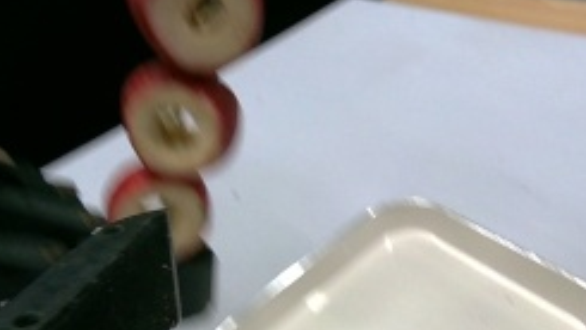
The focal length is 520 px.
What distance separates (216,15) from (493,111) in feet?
0.914

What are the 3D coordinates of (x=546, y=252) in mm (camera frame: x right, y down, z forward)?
(131, 45, 253)

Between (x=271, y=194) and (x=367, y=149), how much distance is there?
0.253 feet

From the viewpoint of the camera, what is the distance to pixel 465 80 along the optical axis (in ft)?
1.349

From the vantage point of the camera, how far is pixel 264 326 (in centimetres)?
27.4

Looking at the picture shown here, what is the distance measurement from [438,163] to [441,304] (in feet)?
0.385

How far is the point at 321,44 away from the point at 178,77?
438 mm

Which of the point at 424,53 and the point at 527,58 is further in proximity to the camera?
the point at 424,53

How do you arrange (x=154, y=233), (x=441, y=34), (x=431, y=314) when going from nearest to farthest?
(x=154, y=233) → (x=431, y=314) → (x=441, y=34)

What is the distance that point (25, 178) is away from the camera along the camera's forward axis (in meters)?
0.197

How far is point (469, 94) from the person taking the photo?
0.392 metres

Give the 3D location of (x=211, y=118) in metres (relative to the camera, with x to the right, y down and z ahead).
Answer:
(-0.022, -0.013, 0.150)

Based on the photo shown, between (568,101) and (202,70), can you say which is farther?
(568,101)

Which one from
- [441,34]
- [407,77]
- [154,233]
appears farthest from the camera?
[441,34]

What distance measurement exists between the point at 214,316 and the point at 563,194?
0.695ft

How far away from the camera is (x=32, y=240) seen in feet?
0.586

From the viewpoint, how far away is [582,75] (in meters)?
0.362

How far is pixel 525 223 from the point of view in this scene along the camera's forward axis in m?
0.273

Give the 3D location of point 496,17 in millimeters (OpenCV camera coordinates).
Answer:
(208, -150, 519)

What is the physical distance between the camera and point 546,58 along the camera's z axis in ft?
1.299

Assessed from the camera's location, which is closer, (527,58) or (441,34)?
(527,58)

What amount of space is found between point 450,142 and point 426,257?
10.8 centimetres

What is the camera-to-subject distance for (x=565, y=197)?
0.277 meters
